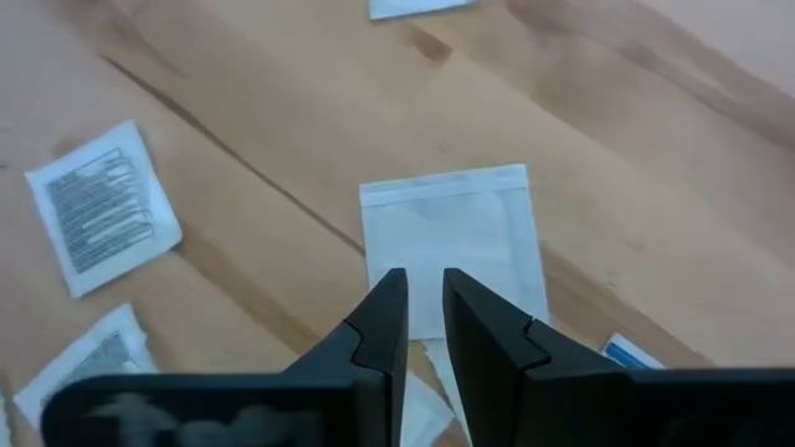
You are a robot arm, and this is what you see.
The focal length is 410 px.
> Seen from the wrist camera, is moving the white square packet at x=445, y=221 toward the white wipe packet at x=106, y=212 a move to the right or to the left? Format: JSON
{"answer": "left"}
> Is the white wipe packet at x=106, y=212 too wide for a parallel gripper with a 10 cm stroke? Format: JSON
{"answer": false}
